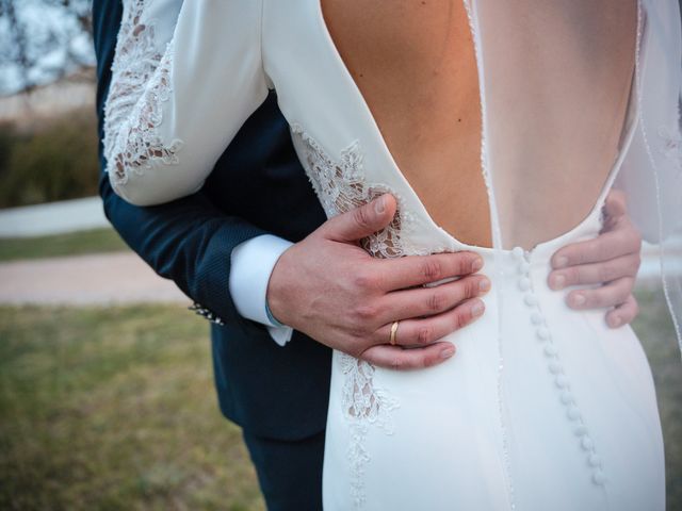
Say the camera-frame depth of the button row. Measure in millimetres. roughly 707 mm
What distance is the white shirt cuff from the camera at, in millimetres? roughly 814 mm
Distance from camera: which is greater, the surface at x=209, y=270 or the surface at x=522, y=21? the surface at x=209, y=270
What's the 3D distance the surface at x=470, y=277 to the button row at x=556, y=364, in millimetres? roughly 90 mm
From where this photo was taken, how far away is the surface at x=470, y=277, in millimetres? roughly 709 mm
